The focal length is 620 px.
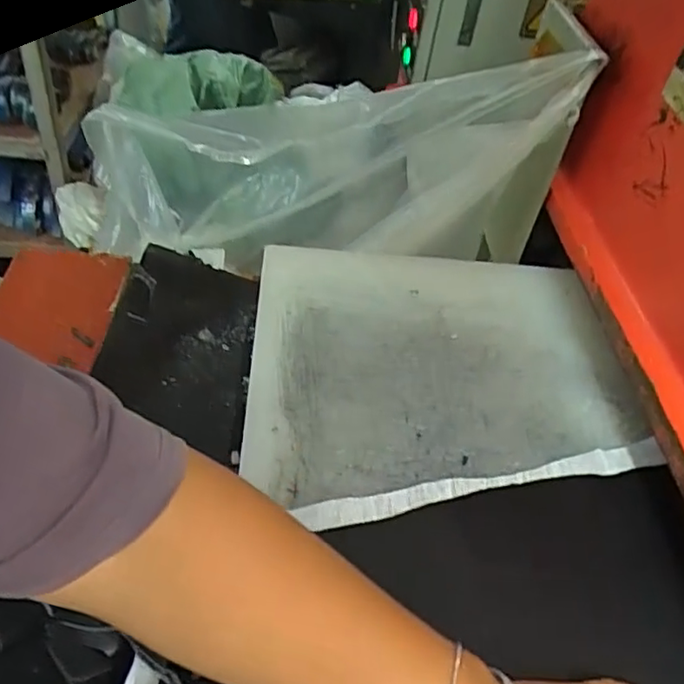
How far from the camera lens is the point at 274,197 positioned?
2.639 ft

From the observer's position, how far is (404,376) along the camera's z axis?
1.746 feet

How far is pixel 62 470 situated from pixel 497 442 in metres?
0.345

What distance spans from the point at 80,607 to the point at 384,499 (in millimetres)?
219

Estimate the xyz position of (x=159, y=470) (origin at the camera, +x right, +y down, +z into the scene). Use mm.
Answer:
(-86, 60, 289)

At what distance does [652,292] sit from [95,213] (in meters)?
0.908

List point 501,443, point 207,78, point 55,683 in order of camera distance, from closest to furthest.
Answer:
point 55,683 → point 501,443 → point 207,78

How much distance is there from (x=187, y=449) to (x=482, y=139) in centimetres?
45.4

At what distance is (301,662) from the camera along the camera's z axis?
28.7cm

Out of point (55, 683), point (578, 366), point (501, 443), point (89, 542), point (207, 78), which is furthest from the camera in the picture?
point (207, 78)

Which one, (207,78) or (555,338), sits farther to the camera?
(207,78)

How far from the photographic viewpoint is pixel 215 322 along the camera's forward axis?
585 millimetres

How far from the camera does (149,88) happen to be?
114.3cm

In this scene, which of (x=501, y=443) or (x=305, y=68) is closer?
(x=501, y=443)

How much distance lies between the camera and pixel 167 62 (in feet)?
3.816

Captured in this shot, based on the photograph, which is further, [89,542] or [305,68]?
[305,68]

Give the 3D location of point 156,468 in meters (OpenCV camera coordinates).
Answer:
(-0.087, 0.059, 0.289)

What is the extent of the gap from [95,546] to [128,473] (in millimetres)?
34

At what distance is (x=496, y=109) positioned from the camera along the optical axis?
61.1 cm

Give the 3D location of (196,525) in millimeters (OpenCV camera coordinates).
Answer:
(-67, 85, 284)

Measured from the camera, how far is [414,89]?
59.8 cm

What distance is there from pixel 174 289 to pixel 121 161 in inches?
8.49

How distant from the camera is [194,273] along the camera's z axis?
0.592 meters
